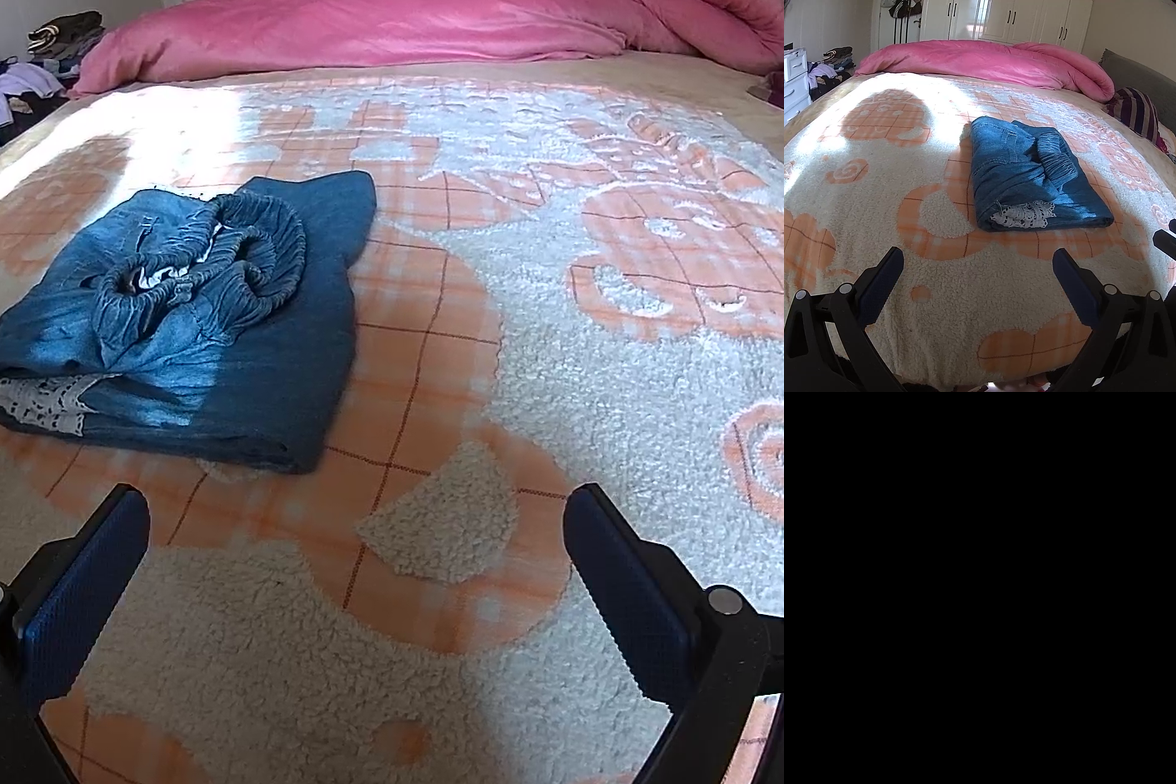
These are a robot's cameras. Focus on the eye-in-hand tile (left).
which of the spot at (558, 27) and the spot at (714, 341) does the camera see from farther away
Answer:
spot at (558, 27)
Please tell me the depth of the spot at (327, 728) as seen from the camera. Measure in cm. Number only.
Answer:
13.4
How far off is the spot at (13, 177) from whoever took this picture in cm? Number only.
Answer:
51.0
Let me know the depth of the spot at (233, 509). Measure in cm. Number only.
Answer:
19.1
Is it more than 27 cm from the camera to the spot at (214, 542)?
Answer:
Nope.
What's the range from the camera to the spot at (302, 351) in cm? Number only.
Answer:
23.5
